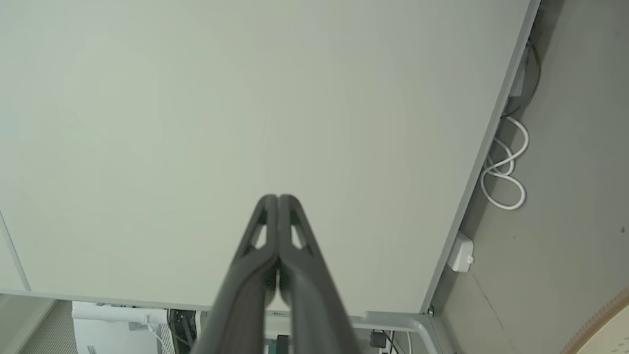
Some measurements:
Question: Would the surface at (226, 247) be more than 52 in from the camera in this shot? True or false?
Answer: False

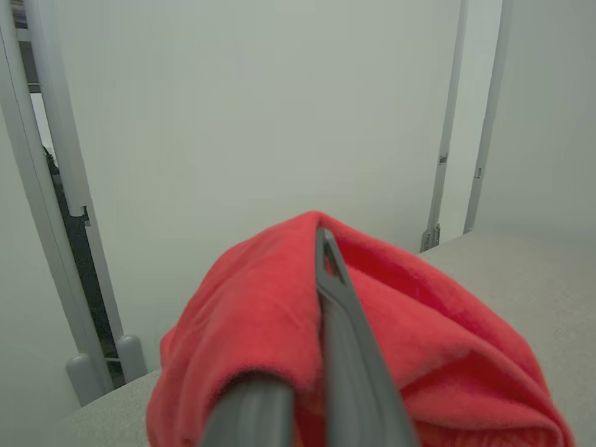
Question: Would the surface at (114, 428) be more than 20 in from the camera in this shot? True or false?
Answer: False

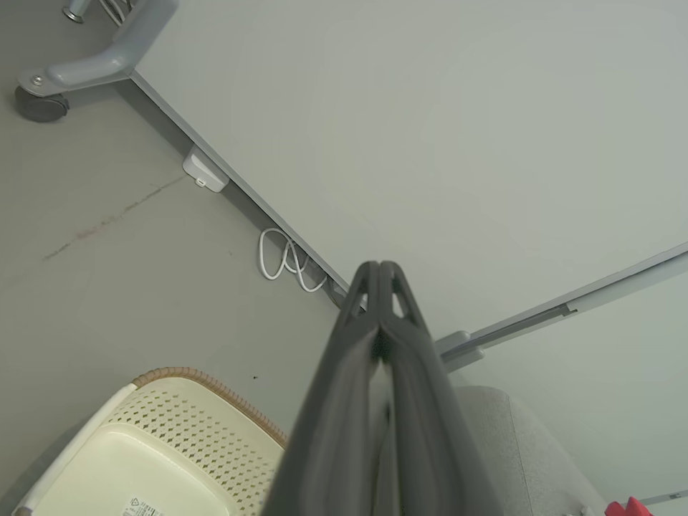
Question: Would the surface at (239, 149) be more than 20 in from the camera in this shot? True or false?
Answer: True

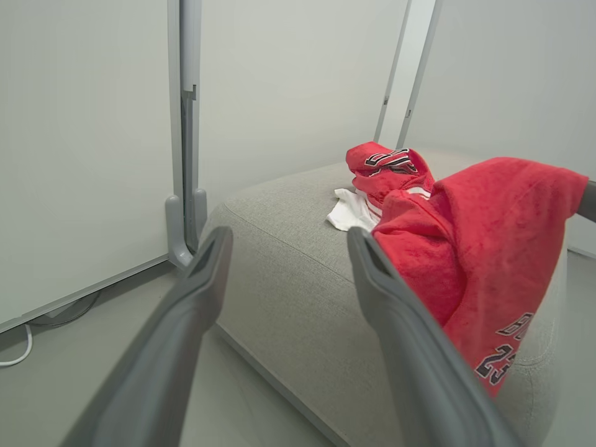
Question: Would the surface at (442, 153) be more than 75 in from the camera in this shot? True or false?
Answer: False

